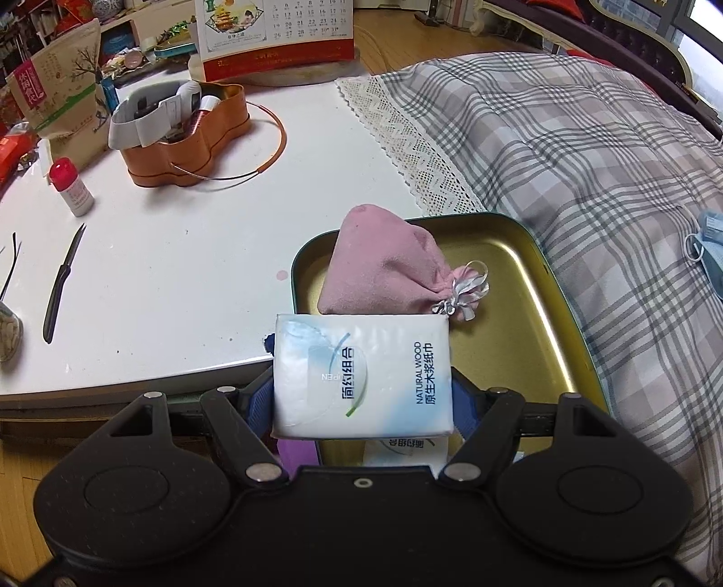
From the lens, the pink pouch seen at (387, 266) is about 21.3 centimetres away.
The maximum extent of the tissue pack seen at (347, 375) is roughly 6.4 centimetres.
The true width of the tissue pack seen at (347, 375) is 4.6 centimetres.
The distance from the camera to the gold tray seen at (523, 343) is 24.0 centimetres.
